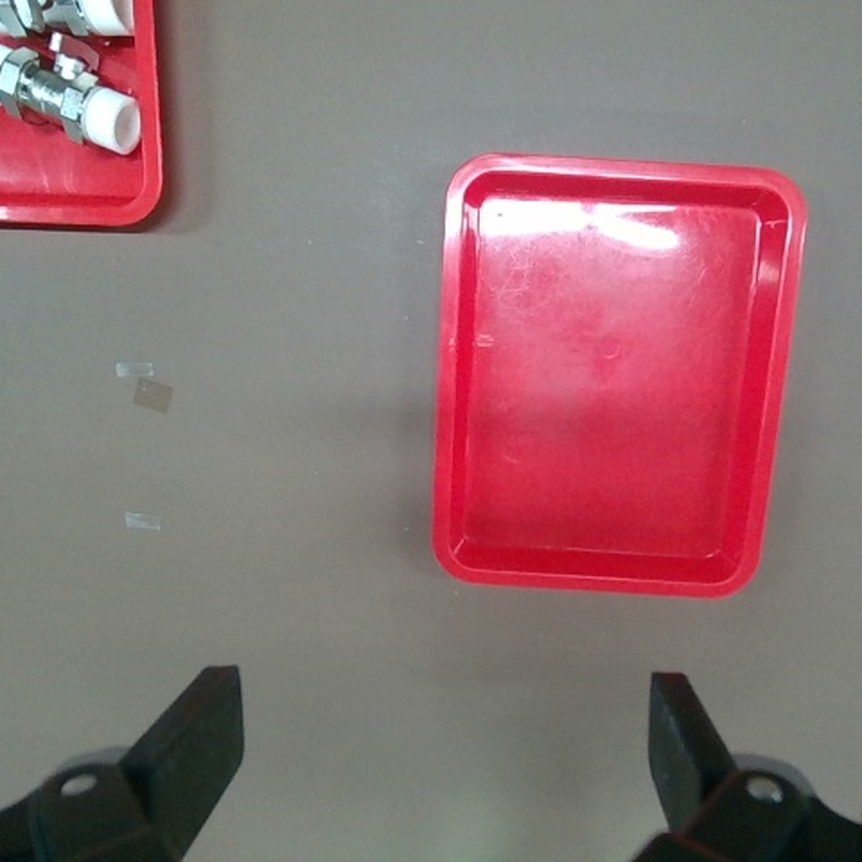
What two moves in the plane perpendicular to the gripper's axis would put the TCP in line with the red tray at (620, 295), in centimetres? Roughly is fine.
11 centimetres right, 12 centimetres up
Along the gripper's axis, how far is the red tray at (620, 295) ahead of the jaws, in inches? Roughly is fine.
16 inches
